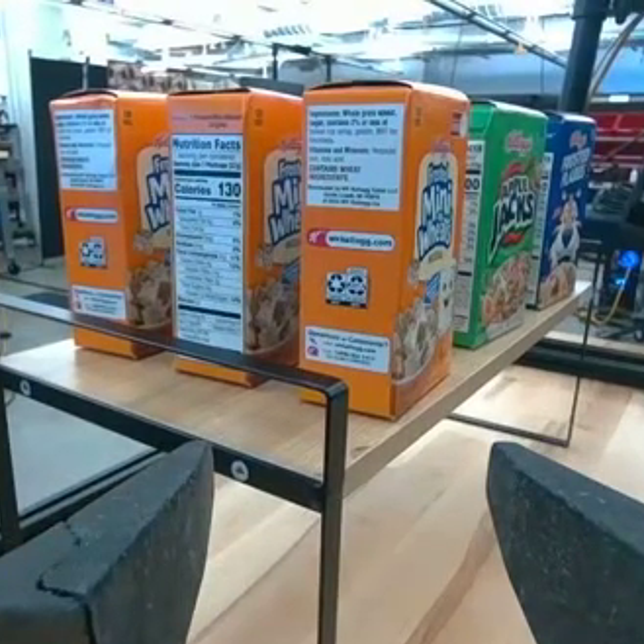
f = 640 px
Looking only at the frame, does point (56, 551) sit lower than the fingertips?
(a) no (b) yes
b
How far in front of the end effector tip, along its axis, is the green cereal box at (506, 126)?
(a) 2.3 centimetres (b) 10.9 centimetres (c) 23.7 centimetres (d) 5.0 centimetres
c
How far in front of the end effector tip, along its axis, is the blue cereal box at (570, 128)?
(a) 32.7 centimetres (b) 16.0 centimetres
a
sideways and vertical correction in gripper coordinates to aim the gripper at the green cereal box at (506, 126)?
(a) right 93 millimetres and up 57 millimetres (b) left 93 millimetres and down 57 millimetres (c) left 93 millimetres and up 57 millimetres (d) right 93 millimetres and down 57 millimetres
a
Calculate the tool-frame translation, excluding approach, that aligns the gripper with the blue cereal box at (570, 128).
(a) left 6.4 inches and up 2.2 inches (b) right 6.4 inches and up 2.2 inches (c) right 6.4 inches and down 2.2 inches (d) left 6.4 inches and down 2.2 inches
b
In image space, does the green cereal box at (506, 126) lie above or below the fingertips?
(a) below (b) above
b
